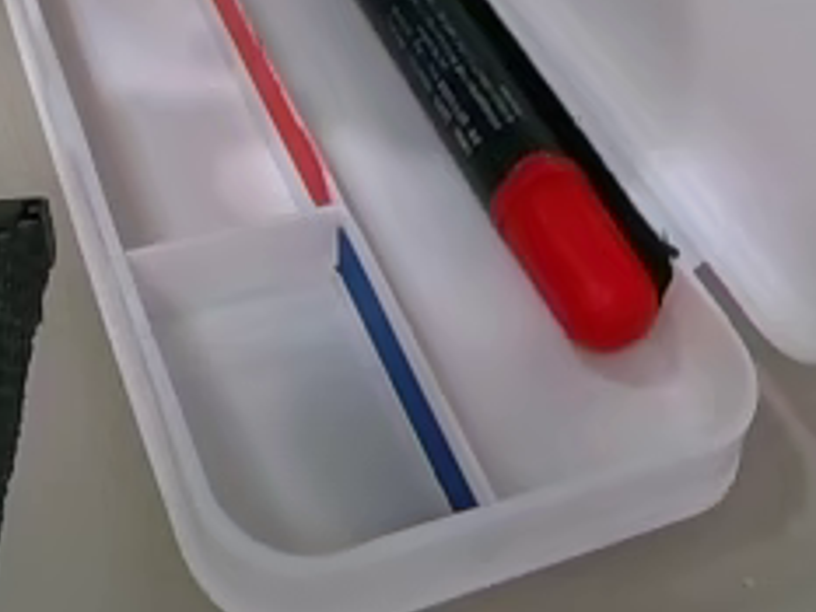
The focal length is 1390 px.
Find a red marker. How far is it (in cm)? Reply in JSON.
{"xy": [548, 211], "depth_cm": 21.0}
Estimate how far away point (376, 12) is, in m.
0.252
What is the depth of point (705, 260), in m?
0.201
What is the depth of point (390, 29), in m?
0.248
